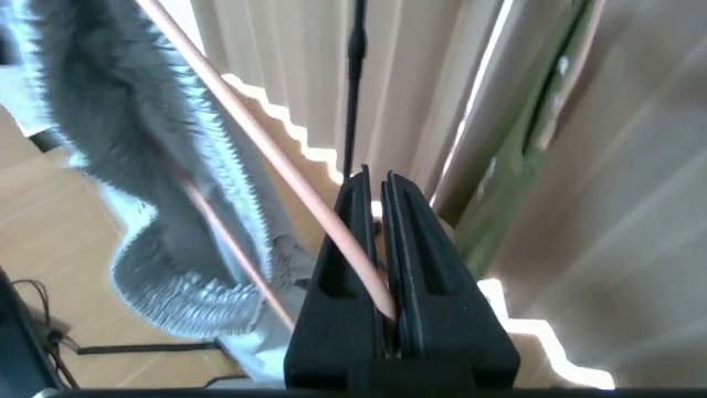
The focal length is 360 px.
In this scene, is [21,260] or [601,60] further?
[21,260]

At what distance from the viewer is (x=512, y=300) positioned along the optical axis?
1.050 meters

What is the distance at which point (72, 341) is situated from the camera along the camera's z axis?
1.097 meters

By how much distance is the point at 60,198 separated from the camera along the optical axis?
136.6 cm

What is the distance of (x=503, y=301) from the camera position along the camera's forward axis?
1.083 meters

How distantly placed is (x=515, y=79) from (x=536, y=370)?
0.824 meters

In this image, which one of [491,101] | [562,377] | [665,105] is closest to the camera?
[665,105]

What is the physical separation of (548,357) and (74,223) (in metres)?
1.638

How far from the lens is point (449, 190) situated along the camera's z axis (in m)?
0.952

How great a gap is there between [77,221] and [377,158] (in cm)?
112.2

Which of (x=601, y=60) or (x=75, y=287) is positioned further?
(x=75, y=287)

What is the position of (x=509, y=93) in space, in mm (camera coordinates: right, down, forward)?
(286, -190, 643)

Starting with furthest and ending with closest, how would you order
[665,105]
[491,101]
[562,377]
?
[562,377], [491,101], [665,105]

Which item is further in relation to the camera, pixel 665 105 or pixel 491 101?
pixel 491 101

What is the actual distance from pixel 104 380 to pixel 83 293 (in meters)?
0.307

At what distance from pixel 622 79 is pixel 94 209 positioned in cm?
159.6

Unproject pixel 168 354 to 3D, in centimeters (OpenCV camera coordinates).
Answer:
(-54.5, 46.4, 107.5)

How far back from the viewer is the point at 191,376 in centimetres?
104.0

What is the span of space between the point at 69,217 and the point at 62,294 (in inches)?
12.03

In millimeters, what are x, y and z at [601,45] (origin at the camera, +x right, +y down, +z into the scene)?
(344, -211, 489)

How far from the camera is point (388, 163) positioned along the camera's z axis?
1.095 m

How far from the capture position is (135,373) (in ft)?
3.436

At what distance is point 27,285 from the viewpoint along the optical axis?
3.897ft
